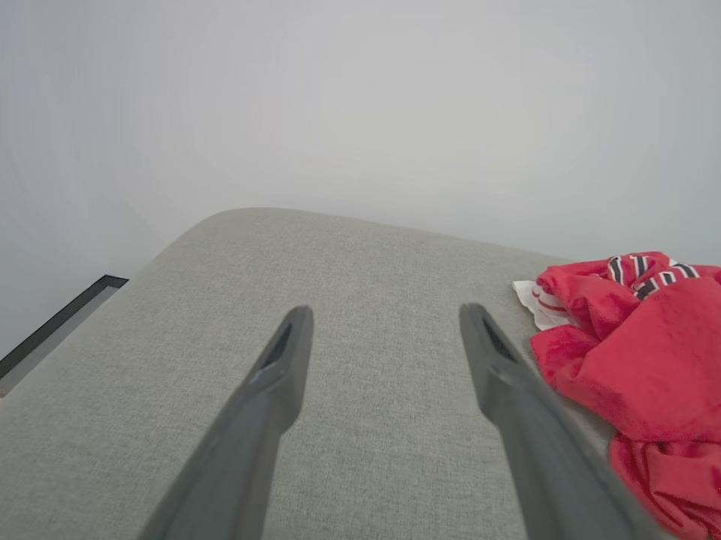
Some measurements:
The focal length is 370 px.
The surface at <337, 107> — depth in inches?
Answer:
21.0 in
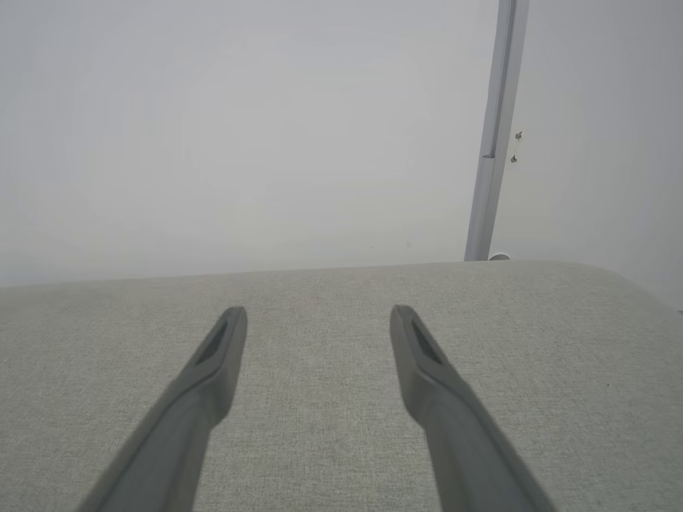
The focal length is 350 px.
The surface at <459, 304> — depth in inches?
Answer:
14.9 in
